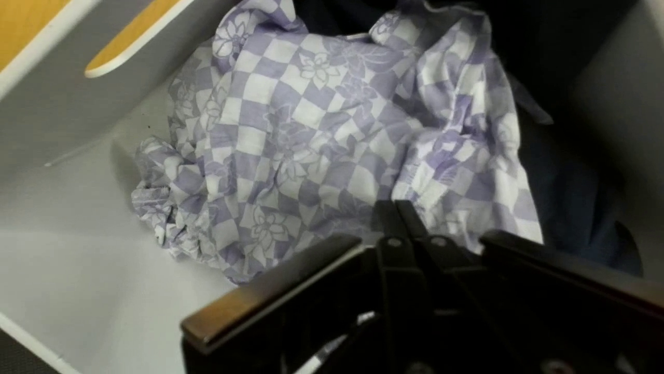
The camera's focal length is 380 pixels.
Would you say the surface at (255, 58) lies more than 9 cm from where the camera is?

Yep

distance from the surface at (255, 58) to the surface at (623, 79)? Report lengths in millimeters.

They're about 167 mm apart.

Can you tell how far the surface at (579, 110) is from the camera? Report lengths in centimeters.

Estimated at 19 cm.

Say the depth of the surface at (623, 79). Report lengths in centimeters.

About 15 cm from the camera.

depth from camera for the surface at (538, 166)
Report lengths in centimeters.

18 cm or so.

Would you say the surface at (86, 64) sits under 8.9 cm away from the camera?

Nope

